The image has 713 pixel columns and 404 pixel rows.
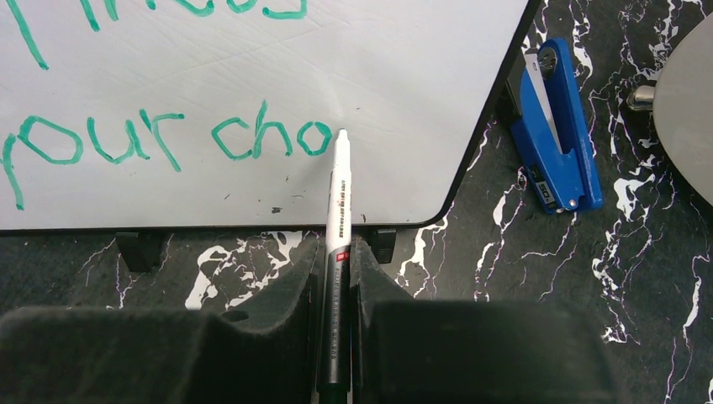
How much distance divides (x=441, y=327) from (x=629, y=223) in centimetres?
37.4

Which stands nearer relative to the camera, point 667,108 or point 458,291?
point 458,291

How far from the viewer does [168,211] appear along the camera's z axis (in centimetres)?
22.0

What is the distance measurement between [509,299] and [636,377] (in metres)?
0.13

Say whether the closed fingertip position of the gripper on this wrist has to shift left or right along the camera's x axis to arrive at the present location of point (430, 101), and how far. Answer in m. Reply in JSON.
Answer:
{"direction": "right", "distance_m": 0.045}

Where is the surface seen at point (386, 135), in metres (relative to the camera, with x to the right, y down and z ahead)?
(0.016, -0.038, 0.201)

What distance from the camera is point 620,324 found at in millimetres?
301

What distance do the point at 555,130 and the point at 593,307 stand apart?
0.493 ft

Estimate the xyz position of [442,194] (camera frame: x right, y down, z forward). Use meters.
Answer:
(0.056, -0.007, 0.241)

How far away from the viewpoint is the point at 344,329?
115mm

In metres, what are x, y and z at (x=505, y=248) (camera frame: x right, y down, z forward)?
(0.121, 0.035, 0.295)

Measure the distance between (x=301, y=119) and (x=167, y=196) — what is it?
0.307 ft

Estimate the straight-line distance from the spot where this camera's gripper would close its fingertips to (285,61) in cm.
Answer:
8.8

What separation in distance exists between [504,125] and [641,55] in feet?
0.61

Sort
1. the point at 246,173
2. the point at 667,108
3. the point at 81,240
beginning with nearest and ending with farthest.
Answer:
the point at 246,173, the point at 81,240, the point at 667,108

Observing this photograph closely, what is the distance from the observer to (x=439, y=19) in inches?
6.25

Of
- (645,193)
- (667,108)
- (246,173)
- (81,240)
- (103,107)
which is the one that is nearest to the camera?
(103,107)

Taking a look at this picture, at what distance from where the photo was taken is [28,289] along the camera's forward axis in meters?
0.23

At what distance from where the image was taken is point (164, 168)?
19.8cm

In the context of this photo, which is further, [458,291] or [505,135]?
[505,135]

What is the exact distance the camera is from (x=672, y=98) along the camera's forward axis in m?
0.30

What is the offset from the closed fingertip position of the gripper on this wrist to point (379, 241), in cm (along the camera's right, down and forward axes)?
(2.3, 0.6, 9.9)

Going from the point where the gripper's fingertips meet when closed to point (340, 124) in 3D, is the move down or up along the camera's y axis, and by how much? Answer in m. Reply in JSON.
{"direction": "up", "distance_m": 0.060}

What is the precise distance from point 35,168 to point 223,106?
105mm

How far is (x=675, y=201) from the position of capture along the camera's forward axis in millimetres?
337

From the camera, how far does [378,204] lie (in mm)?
239

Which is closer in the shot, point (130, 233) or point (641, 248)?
point (130, 233)
